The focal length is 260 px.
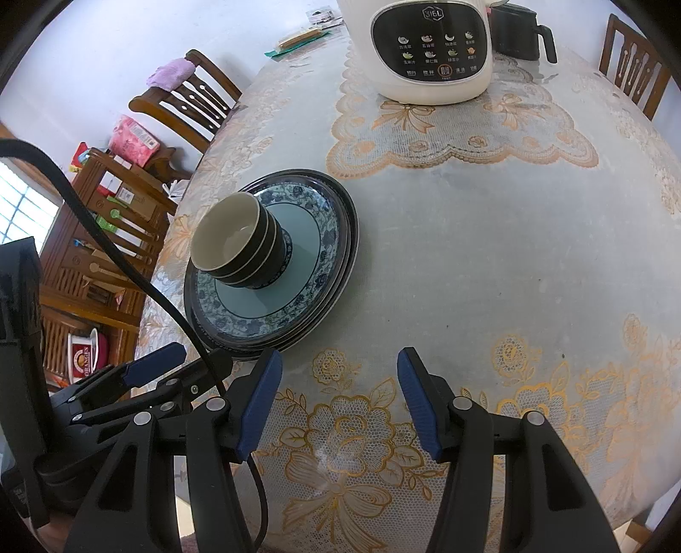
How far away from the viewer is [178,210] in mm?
333

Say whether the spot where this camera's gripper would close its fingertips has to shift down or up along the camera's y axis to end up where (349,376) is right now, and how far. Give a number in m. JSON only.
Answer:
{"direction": "down", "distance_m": 0.023}

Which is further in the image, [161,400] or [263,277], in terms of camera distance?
[263,277]

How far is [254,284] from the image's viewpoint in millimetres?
177

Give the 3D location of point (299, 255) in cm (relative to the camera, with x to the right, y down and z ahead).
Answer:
(-3.1, -2.3, 19.6)

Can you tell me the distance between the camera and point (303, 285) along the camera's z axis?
18.3cm

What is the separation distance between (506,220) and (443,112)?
0.511ft

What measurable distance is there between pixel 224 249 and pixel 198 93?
96.1 centimetres

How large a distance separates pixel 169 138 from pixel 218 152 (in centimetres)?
136.4

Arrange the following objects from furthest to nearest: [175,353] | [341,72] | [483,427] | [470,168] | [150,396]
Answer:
1. [341,72]
2. [470,168]
3. [175,353]
4. [150,396]
5. [483,427]

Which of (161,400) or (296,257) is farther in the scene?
(296,257)

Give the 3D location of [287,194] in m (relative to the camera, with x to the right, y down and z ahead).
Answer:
(-0.048, -0.081, 0.219)

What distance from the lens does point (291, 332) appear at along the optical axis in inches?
6.46

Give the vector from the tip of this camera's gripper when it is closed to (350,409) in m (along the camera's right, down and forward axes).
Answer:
(0.005, 0.043, 0.026)

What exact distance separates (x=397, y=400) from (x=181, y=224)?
0.341 meters

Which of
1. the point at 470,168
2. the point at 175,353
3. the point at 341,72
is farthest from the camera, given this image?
the point at 341,72

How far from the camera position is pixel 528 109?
0.192m

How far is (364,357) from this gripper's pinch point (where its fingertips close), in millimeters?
40

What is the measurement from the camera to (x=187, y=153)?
130.6cm

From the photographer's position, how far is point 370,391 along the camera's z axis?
15.6cm

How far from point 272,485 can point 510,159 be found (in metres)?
0.333

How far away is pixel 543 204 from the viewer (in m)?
0.155

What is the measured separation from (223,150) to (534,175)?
0.422 meters

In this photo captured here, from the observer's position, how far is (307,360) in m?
0.178

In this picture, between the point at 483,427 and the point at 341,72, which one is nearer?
the point at 483,427

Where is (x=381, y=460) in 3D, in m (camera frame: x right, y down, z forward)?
(0.026, 0.109, 0.136)

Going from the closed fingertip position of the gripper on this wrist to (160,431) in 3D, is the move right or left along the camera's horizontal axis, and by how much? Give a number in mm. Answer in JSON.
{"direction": "left", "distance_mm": 61}
